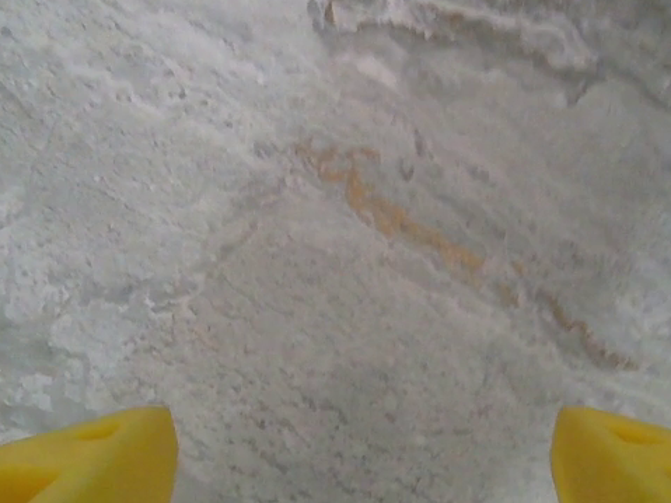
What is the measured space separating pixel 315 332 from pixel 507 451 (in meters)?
0.07

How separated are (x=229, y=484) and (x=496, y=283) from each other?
0.10 meters

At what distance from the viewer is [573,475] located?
8.5 centimetres

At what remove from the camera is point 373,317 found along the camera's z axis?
168 mm

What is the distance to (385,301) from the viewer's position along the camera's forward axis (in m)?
0.17

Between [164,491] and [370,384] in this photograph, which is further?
[370,384]

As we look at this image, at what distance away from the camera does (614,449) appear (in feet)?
0.24

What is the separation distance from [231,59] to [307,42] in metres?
0.03

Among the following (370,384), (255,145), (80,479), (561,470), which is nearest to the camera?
(80,479)

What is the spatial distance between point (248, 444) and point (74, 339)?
0.203 feet

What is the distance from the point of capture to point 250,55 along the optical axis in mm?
193

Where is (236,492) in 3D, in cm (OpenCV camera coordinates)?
(-2.8, 6.8, 15.7)

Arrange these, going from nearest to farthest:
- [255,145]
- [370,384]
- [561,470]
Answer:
1. [561,470]
2. [370,384]
3. [255,145]

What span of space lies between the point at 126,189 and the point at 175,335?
2.02 inches

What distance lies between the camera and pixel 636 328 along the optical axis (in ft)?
0.54

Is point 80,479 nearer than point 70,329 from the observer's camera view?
Yes

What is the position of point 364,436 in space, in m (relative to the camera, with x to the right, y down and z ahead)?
(0.009, 0.053, 0.160)

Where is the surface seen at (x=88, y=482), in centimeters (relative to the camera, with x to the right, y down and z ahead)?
(-3.0, 2.8, 6.9)

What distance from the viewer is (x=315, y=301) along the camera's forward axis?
17.0 cm

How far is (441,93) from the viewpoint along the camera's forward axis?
18.7cm

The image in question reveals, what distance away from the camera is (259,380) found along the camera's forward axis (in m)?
0.17

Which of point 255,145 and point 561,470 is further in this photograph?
point 255,145

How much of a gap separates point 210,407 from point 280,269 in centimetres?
4.5
